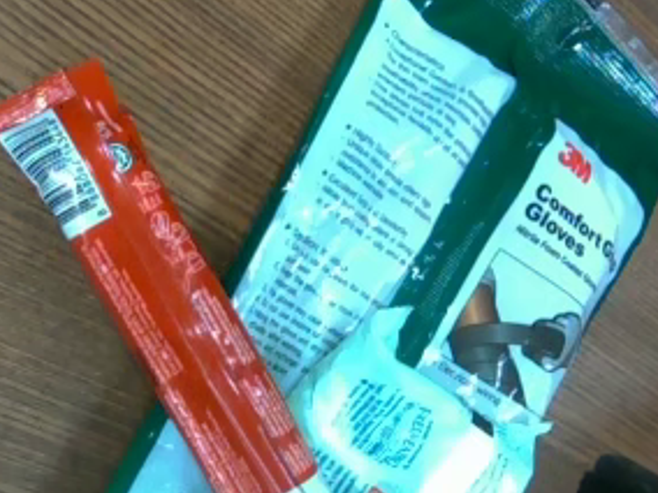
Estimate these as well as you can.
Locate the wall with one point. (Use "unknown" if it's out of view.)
unknown
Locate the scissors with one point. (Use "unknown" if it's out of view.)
unknown
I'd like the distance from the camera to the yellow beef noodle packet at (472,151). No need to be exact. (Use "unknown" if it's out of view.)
unknown
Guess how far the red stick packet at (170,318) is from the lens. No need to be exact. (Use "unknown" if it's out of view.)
7 inches
